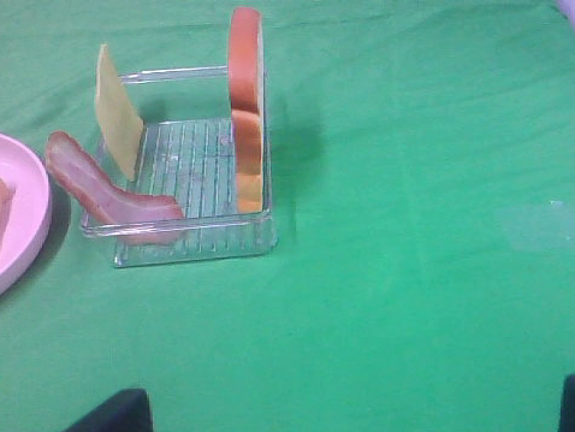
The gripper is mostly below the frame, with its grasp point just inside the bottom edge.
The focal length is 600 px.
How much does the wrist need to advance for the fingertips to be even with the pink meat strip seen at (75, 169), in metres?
Estimated 0.317 metres.
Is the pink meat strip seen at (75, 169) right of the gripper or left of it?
Left.
